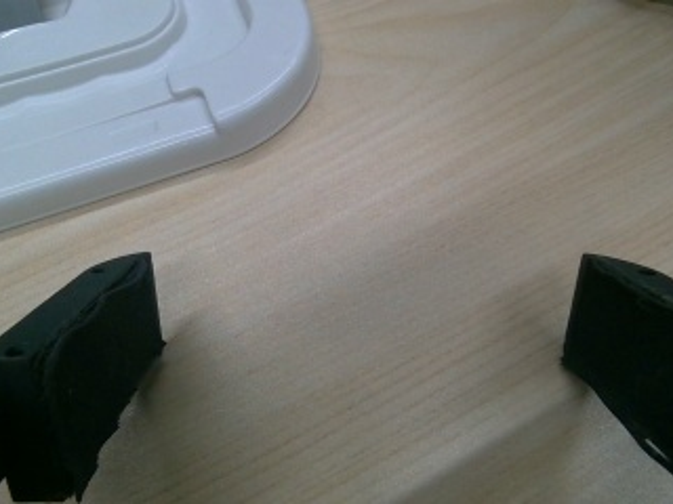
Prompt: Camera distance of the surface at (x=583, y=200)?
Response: Close to 0.119 m.

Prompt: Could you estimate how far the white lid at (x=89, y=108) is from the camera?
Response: The camera is 0.120 m from the white lid at (x=89, y=108).

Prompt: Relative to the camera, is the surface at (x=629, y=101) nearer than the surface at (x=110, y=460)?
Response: No.

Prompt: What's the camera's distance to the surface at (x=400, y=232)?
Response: Roughly 0.114 m.

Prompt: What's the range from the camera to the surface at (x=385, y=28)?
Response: I'd say 0.147 m.

